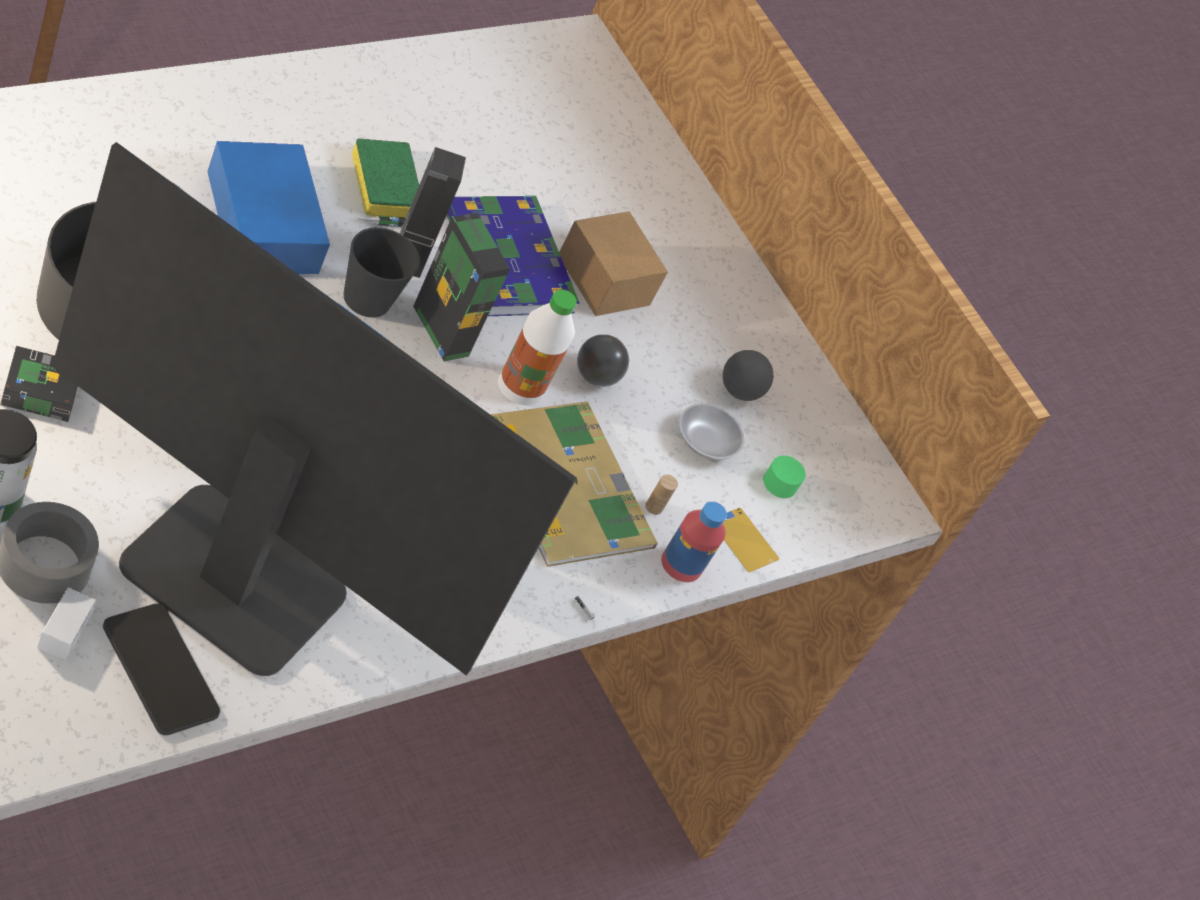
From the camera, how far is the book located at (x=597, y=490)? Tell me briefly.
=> About 296 centimeters from the camera.
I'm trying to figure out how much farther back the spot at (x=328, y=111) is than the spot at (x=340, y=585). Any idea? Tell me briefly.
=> 48 centimeters more distance.
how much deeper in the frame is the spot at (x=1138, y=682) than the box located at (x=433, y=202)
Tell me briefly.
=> Close to 133 centimeters.
